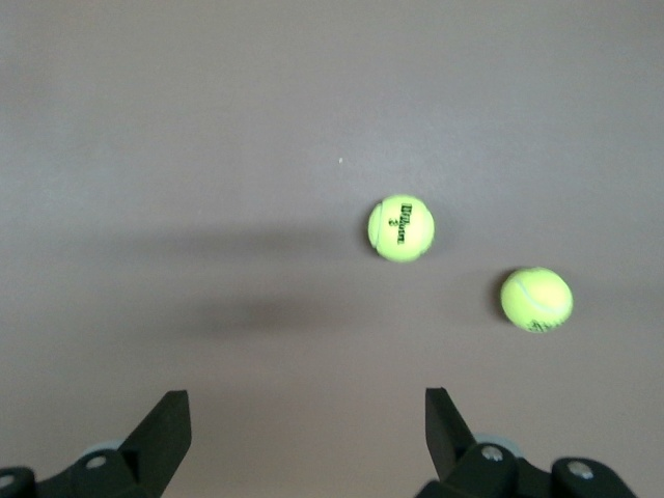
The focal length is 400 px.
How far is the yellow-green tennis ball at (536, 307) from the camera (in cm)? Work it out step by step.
True span ~ 6.8 cm
Endpoints: (536, 268), (536, 332)
Apparent span = 332 - 268 = 64 px
Distance = focal length * true span / apparent span = 400 * 6.8 / 64 = 42.5 cm
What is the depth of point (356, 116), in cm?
44.3
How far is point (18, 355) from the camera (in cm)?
48.1
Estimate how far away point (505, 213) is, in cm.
45.3
